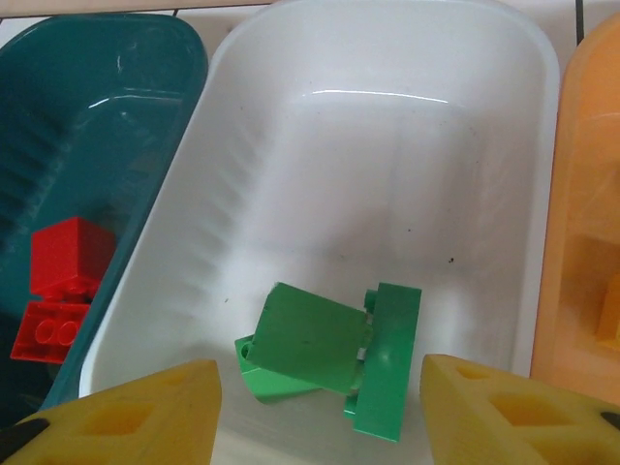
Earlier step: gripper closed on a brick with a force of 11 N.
**Which lies at the greater depth: the spot at pixel (201, 429) or the spot at pixel (333, 214)?**
Looks like the spot at pixel (333, 214).

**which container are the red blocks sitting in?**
the dark teal one on the left

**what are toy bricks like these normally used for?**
building things in play

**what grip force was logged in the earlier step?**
11 N

**How far does the white tub at (387, 145) lie from the point of view of this shot?**
Approximately 231 millimeters.

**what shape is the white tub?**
rectangular with rounded corners

**What's the camera's distance to the spot at pixel (619, 337)?**
159 millimeters or so.

